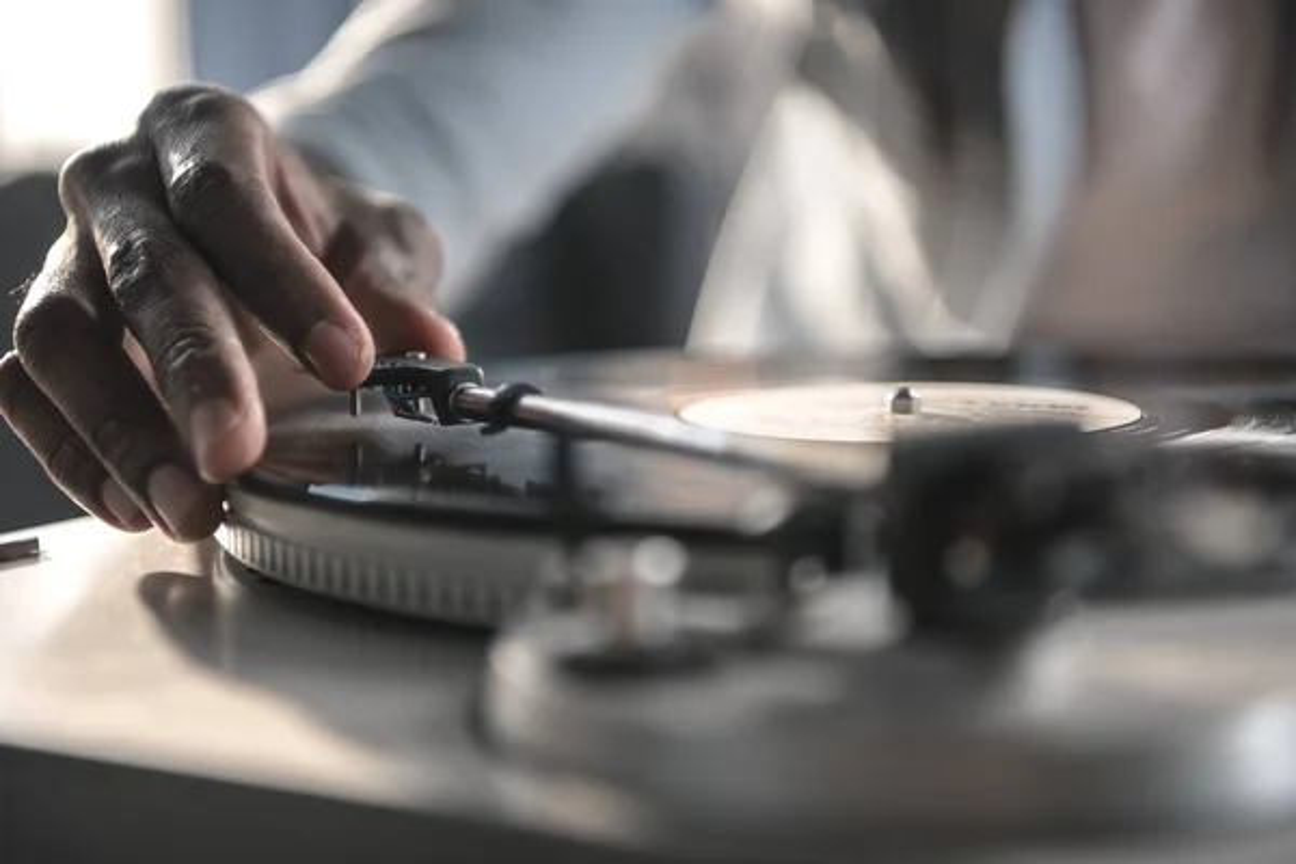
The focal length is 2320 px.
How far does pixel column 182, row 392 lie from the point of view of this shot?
43.4 cm
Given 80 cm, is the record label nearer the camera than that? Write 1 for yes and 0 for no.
1
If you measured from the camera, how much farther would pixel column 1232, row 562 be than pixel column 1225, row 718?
5.1 cm
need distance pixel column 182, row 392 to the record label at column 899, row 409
15.2 cm
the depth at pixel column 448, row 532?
36.9 cm
